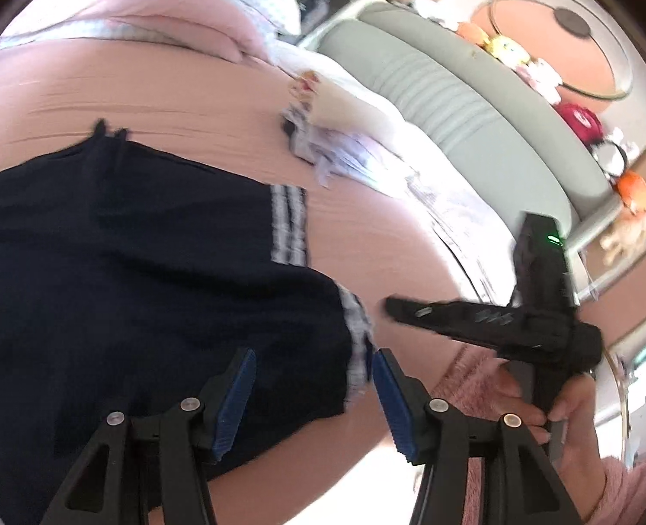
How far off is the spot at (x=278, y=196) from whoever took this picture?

275 mm, roughly.

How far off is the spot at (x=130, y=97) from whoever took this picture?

233 mm, roughly.

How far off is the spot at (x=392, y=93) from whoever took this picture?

861 mm, roughly.

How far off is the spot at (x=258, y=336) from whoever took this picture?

168 mm, roughly.

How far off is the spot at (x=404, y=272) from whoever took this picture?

341 mm, roughly.

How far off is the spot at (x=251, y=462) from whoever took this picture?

120 mm, roughly.

